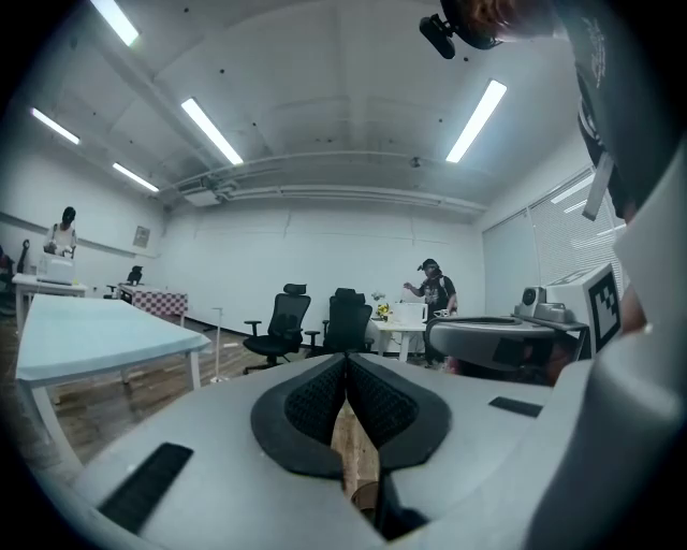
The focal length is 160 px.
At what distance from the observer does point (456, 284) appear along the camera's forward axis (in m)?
2.704

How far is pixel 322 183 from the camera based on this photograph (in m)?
3.007

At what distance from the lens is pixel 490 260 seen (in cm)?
232.1

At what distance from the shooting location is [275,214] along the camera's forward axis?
3107 millimetres

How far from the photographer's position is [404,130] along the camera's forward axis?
2130mm

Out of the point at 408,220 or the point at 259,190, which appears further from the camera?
the point at 408,220

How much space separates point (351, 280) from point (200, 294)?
3387 mm

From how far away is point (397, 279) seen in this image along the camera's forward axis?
9.165 feet

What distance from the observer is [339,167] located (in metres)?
2.823

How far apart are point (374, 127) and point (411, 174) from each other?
3.762 ft

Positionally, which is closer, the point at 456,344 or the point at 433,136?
the point at 456,344

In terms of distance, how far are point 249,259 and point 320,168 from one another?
2.324 metres

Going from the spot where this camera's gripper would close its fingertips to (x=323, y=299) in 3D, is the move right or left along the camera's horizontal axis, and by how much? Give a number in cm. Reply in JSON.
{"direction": "left", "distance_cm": 37.7}

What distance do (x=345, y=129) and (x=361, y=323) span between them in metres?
3.113

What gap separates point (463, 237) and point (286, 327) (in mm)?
3548

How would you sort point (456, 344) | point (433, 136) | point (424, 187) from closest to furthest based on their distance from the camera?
point (456, 344) < point (433, 136) < point (424, 187)

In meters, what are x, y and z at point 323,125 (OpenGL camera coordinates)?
(-0.353, 2.539, -2.149)

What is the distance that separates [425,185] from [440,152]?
0.728 metres

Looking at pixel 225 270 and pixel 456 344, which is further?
pixel 225 270

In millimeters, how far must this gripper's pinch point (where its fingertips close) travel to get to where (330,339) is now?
1782

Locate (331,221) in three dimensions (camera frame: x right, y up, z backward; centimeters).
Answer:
(-25.8, 102.8, -302.0)

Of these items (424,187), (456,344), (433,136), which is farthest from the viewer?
(424,187)

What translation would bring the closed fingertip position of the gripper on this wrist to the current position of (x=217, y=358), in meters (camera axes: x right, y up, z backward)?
(-1.179, -0.713, -1.062)

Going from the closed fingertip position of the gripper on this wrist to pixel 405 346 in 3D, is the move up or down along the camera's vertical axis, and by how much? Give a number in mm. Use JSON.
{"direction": "down", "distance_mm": 645}

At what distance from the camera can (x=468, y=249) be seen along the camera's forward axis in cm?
277.8

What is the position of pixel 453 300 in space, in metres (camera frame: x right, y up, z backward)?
(1.447, -0.333, -1.909)

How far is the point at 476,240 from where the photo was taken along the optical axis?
274.4 cm
